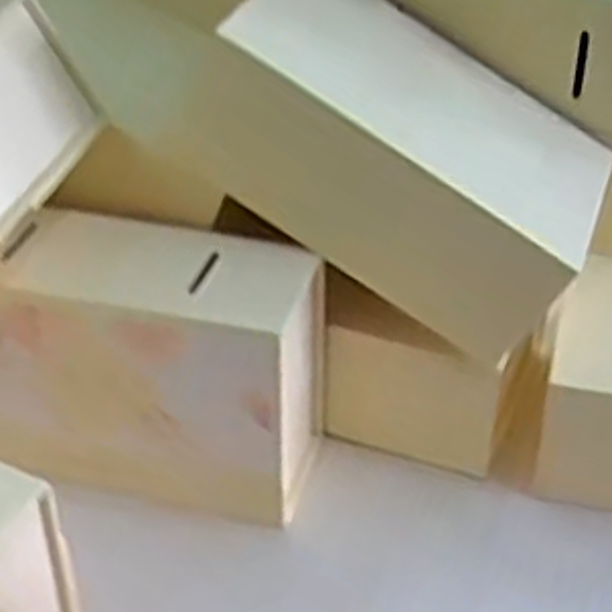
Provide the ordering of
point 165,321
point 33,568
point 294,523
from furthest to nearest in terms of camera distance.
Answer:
point 294,523
point 165,321
point 33,568

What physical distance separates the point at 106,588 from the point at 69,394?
77 mm

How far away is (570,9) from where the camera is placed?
0.454m

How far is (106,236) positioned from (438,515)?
178 mm

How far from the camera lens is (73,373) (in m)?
0.451

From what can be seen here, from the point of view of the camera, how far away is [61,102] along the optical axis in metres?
0.448

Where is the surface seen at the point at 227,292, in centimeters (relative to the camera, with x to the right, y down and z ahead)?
(-2.9, -0.5, 43.3)

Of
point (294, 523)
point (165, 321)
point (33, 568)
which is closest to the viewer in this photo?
point (33, 568)

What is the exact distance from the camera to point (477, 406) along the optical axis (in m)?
0.467

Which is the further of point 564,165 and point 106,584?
point 564,165

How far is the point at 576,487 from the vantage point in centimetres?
47.3

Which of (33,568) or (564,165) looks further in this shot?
(564,165)

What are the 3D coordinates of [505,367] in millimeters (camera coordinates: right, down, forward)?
(77, 24, 452)

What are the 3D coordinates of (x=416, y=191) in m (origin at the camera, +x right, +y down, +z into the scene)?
(0.039, -0.041, 0.412)

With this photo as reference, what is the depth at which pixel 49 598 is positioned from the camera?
378 millimetres

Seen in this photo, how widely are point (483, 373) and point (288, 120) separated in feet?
0.415

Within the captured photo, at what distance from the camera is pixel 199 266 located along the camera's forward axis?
1.462 feet

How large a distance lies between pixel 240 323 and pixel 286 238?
0.050 meters

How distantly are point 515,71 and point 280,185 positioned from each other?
114mm

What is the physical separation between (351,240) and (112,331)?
9.6 centimetres

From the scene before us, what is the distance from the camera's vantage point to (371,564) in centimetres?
46.9

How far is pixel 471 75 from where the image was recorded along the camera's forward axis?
0.473 meters

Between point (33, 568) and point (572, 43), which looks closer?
point (33, 568)
